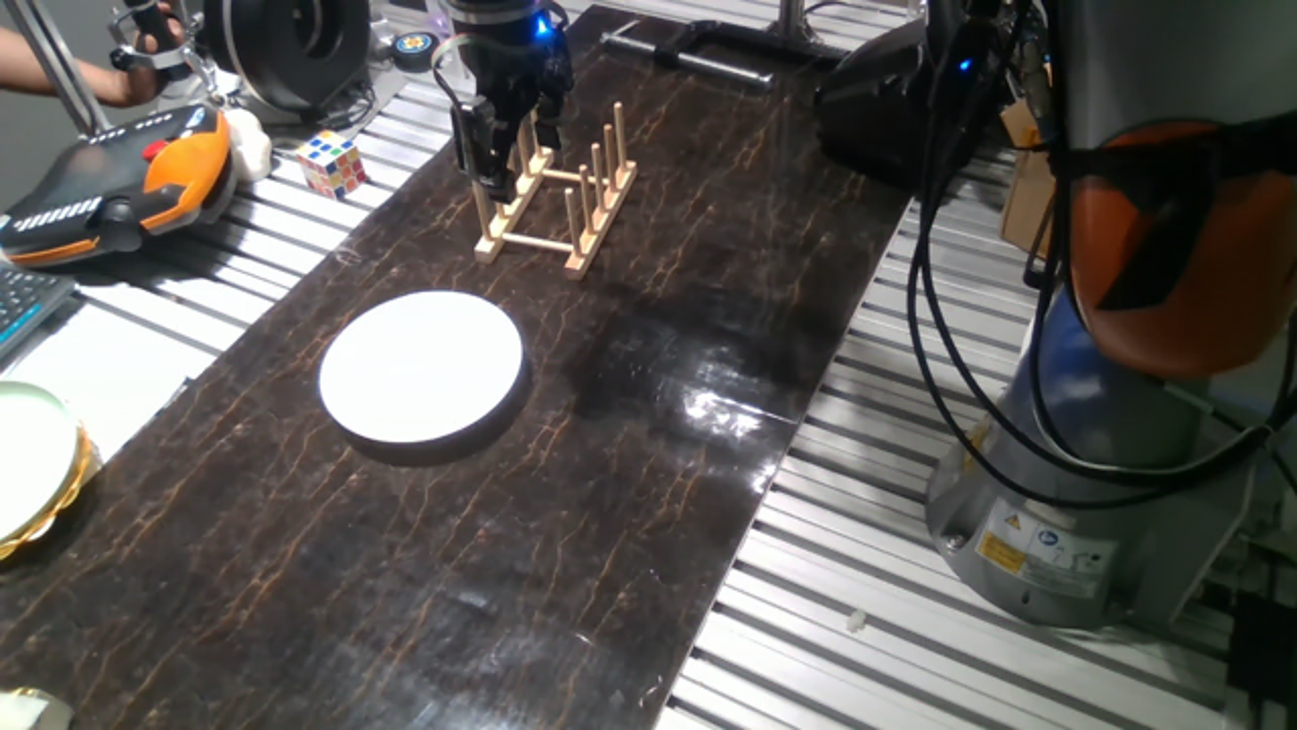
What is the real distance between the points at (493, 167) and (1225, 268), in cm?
52.2
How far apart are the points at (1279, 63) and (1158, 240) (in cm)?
9.3
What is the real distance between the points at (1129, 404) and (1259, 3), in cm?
21.8
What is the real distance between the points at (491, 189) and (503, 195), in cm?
1.3
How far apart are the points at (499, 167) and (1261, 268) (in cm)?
53.2
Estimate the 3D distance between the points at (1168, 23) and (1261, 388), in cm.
19.6
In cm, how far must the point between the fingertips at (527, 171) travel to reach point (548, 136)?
4.3
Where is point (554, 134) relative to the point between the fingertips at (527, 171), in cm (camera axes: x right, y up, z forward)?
2.2, 3.6, 1.4
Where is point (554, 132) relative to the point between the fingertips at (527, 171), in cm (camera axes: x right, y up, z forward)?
2.2, 3.7, 1.2
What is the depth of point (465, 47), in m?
0.71
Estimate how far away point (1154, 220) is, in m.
0.47
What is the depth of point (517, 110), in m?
0.75
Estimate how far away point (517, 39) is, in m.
0.70
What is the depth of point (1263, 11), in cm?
41.9
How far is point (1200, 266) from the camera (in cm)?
46.4
